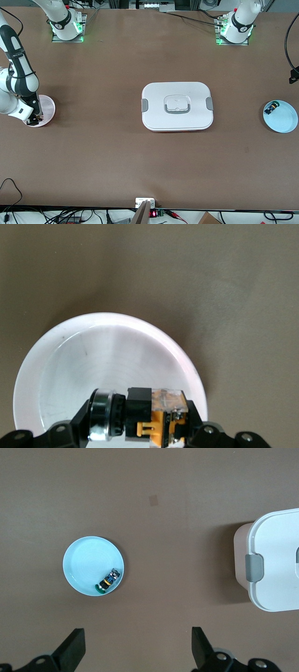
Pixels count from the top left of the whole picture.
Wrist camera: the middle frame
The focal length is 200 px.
Prompt: Guess how far the point at (163,364) is from the lens. Roughly is fine. Tell me briefly.
Response: 187 millimeters or so.

Prompt: Which one is deeper in the image, the point at (187,418) or the point at (268,356)? Tell me briefly.
Response: the point at (268,356)

Prompt: depth of the point at (279,386)
Roughly is fine. Tell me briefly.
Response: The camera is 176 millimeters from the point at (279,386).

Prompt: Which lies at the greater depth: the point at (16,447) or the orange switch seen at (152,418)? Tell me briefly.
Response: The orange switch seen at (152,418) is more distant.

Prompt: does the camera sit more than 430 millimeters from the point at (92,326)
Reply YES or NO.
Response: NO

Prompt: How far is the point at (26,248) away from the point at (268,356)? Roughly is fine. Tell me briefly.
Response: That's roughly 261 millimeters.

